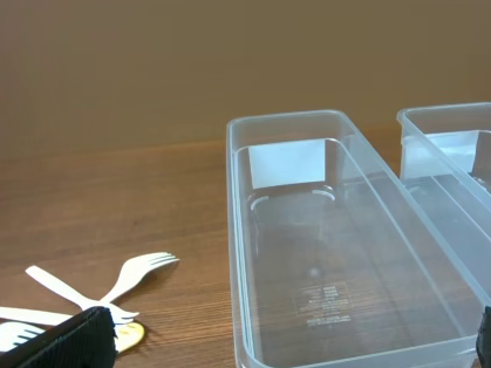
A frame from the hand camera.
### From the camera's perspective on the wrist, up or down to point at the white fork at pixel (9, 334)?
down

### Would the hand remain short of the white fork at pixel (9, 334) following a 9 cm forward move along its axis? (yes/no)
yes

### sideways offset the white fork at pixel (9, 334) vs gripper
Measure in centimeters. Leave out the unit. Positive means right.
-22.1

